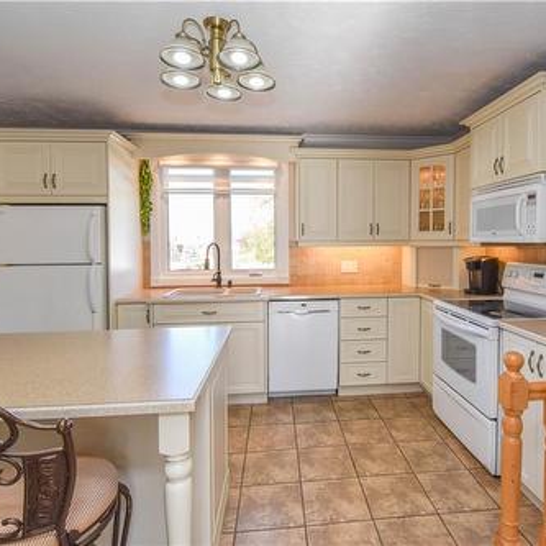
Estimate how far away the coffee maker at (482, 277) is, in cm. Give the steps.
Edge pixels: (482, 255), (482, 295)
Physical size ≈ 31.1 cm
Apparent size = 295 − 255 = 40 px
Focal length ≈ 420 px
Depth = focal length × physical size ÷ apparent size = 420 × 31.1 ÷ 40 = 326.6 cm
